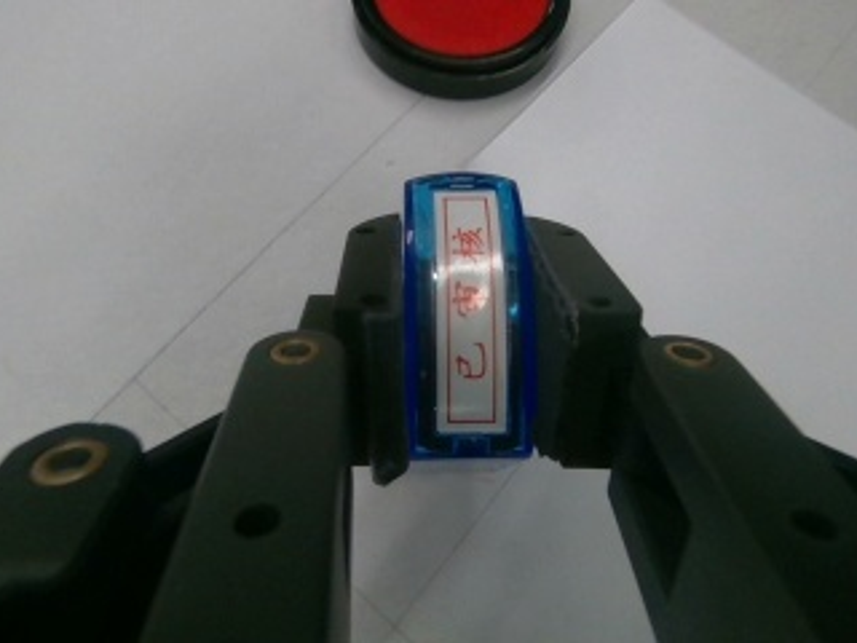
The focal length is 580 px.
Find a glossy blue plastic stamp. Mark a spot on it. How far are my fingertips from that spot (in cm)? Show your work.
Where the fingertips would meet: at (446, 296), depth ≈ 10.8 cm
Glossy blue plastic stamp: at (470, 304), depth ≈ 10.2 cm
Forward = object depth − fingertip depth = 10.2 − 10.8 = -0.6 cm
Right of the fingertips ≈ 0.4 cm
Down from the fingertips ≈ 0.2 cm
Straight-line distance = √(forward² + right² + down²) = √((-0.6)² + 0.4² + 0.2²) = 0.7 cm
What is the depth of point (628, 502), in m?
0.08
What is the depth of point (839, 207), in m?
0.17
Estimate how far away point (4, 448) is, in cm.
14.7
